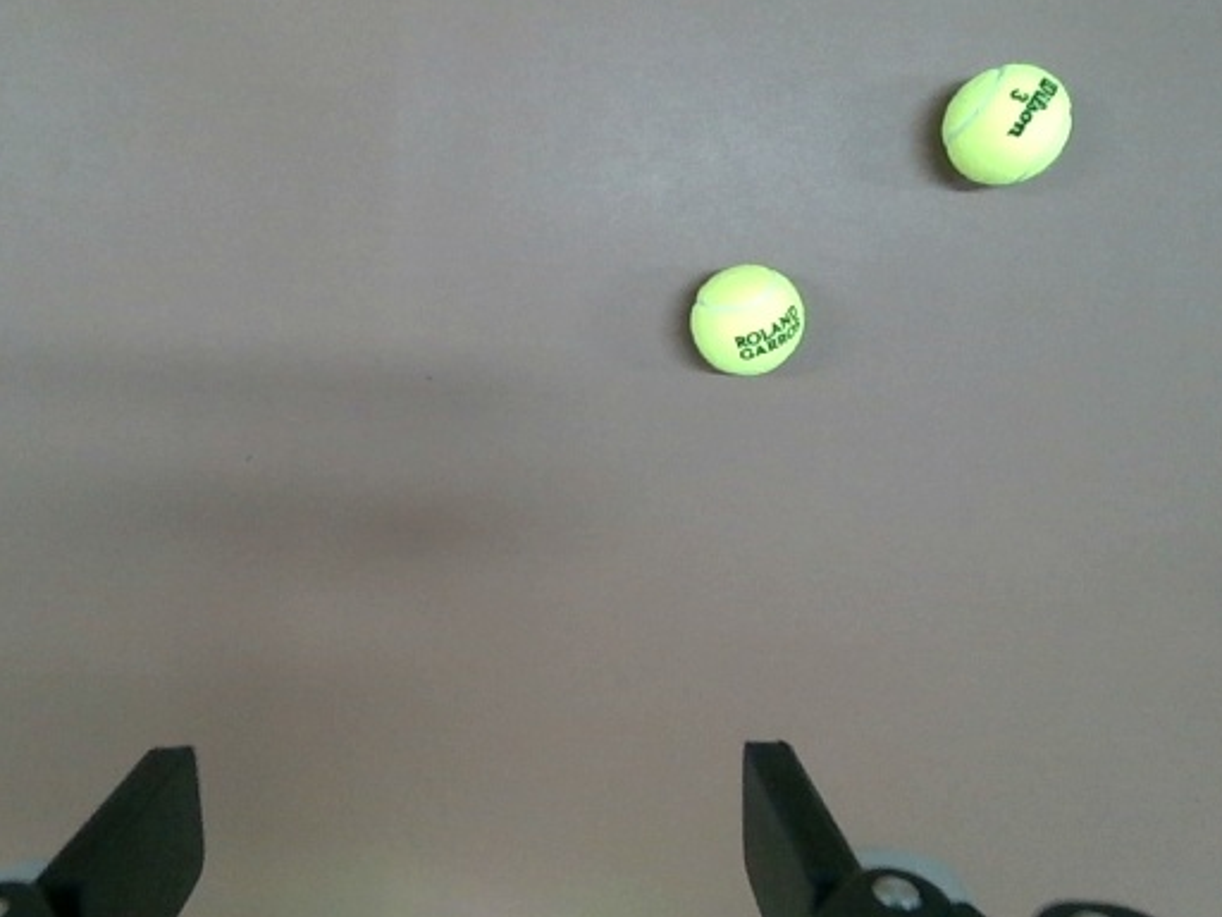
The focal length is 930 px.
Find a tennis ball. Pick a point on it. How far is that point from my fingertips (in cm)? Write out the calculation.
Where the fingertips would meet: at (471, 760), depth ~ 16.4 cm
Tennis ball: at (1008, 122), depth ~ 52.8 cm
Ahead = object depth - fingertip depth = 52.8 - 16.4 = 36.4 cm
Right of the fingertips ~ 28.5 cm
Down from the fingertips ~ -23.3 cm
Total distance = sqrt(ahead**2 + right**2 + down**2) = sqrt(36.4**2 + 28.5**2 + (-23.3)**2) = 51.8 cm
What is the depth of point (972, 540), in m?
0.63
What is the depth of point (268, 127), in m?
0.59
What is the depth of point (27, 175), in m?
0.60
